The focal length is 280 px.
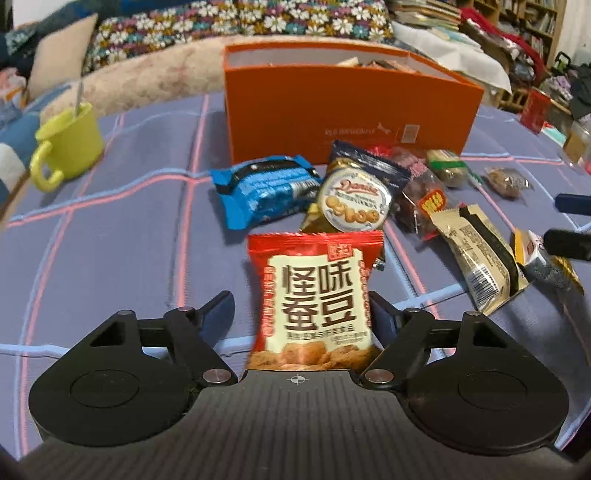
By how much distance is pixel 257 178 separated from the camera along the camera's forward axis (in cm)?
20.8

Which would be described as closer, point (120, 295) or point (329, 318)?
point (329, 318)

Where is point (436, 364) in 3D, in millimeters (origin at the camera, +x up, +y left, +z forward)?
(-35, -35, 60)

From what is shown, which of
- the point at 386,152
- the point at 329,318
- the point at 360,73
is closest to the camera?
the point at 329,318

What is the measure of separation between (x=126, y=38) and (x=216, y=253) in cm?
128.3

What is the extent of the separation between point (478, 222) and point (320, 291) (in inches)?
6.18

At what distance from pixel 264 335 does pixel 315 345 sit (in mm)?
24

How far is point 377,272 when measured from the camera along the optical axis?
0.617 feet

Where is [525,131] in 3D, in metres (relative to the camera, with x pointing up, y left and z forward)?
(0.240, -0.534, 0.462)

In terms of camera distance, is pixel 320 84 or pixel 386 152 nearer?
pixel 320 84

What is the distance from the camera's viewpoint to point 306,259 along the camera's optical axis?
146 mm

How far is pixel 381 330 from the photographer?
11.7 centimetres

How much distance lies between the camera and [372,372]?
6.3 cm

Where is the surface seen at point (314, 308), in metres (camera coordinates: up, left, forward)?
(-0.037, -0.006, 0.129)

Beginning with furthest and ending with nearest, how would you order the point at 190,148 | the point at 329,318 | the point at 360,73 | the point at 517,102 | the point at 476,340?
1. the point at 517,102
2. the point at 190,148
3. the point at 360,73
4. the point at 329,318
5. the point at 476,340

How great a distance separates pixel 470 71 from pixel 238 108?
1.111 metres

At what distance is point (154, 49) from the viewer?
835 mm

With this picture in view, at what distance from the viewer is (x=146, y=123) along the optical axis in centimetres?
34.5

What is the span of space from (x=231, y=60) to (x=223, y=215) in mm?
232

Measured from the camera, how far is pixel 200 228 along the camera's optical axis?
0.682 ft

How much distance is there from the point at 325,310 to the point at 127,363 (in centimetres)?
9.2

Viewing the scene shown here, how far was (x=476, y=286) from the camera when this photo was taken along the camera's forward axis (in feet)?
0.547

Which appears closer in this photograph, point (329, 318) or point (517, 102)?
point (329, 318)
